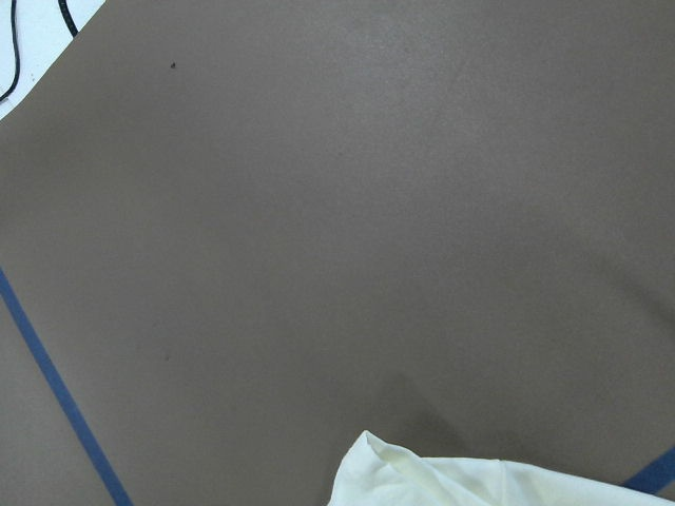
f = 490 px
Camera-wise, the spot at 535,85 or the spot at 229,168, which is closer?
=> the spot at 535,85
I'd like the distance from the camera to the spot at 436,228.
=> approximately 23.9 cm
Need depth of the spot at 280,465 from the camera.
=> approximately 25.2 cm
